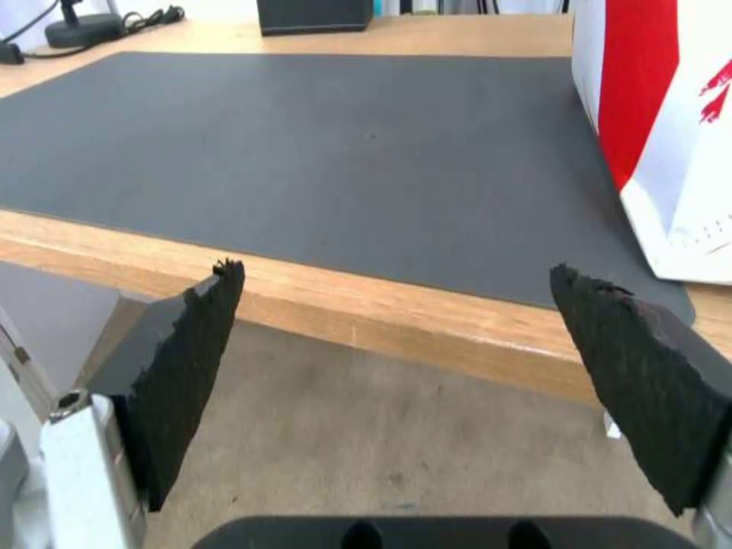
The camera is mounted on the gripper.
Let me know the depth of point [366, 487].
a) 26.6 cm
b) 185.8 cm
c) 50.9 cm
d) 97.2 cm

d

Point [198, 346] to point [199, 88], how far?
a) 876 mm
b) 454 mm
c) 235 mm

b

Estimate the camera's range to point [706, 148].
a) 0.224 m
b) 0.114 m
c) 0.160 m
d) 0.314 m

c

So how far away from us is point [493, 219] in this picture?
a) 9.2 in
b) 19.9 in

a

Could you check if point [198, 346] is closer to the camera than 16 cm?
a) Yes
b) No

a

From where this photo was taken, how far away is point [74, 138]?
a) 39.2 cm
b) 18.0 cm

a

